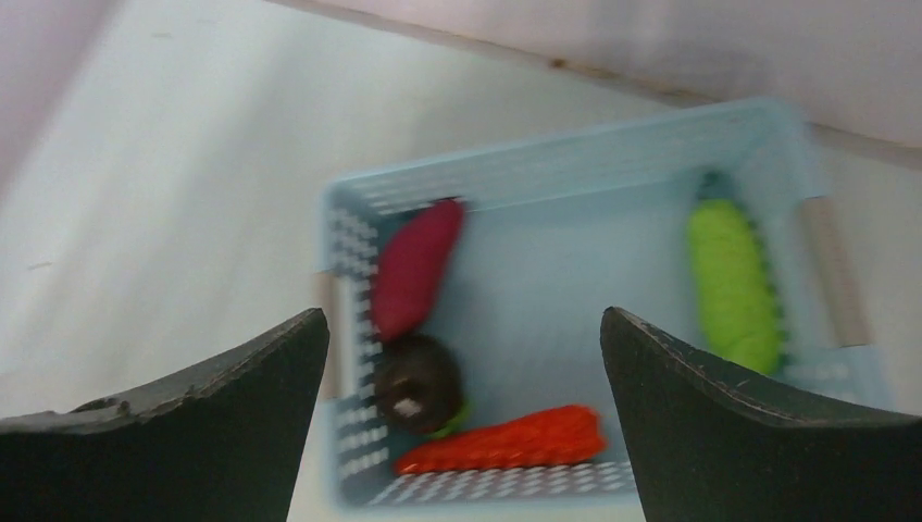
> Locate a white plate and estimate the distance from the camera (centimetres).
Not in the image
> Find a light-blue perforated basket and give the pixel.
column 565, row 163
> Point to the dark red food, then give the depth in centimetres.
column 419, row 266, 32 cm
